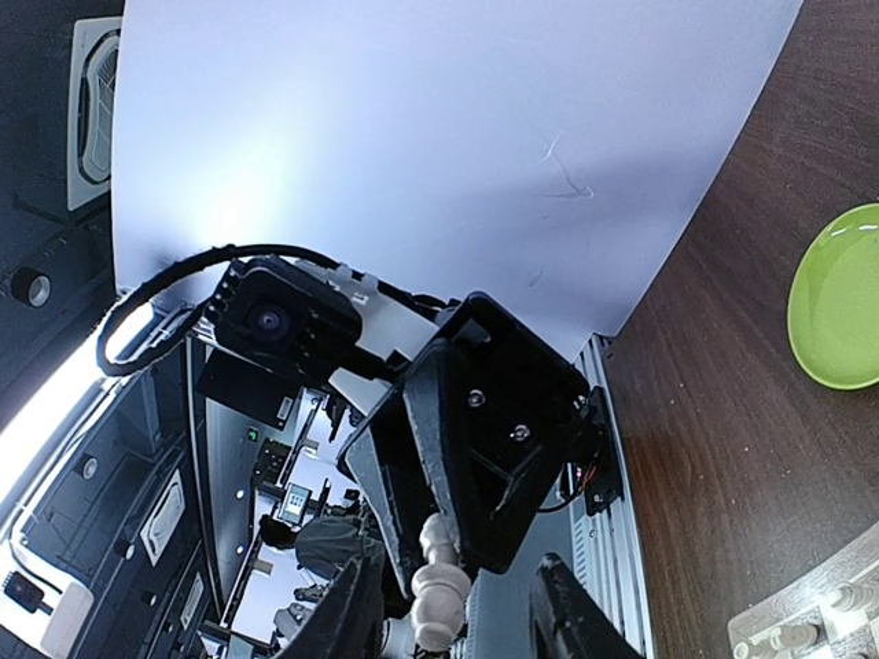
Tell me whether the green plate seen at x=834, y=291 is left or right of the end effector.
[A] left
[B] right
[B] right
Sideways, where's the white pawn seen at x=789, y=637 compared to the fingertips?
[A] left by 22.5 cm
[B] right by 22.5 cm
[B] right by 22.5 cm
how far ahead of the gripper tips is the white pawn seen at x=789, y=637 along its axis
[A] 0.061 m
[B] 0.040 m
[B] 0.040 m
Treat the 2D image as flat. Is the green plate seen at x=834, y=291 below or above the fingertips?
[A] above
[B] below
[A] above
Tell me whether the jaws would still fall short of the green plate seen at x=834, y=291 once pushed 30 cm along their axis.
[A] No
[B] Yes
[A] No
